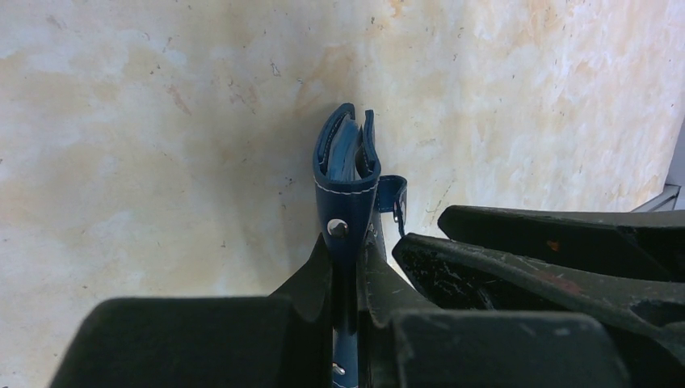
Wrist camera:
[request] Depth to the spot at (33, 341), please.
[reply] About 11.9 cm.
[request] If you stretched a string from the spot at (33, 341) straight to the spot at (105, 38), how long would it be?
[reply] About 10.5 cm.
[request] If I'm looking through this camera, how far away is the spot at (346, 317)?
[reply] About 12.0 cm.
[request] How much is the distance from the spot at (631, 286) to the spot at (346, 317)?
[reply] About 8.0 cm.
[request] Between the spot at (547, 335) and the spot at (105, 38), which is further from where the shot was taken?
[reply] The spot at (105, 38).
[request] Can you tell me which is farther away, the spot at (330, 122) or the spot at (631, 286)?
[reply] The spot at (330, 122).
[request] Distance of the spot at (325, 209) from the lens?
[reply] About 10.3 cm.
